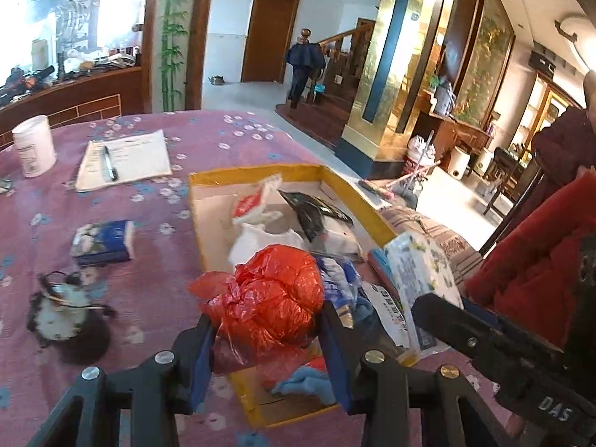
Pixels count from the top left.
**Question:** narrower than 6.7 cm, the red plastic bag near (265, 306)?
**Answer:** Yes

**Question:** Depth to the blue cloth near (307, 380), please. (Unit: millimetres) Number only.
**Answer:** 160

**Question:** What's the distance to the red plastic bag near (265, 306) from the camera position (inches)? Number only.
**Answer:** 3.8

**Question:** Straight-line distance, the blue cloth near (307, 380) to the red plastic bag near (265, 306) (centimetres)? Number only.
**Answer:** 10.0

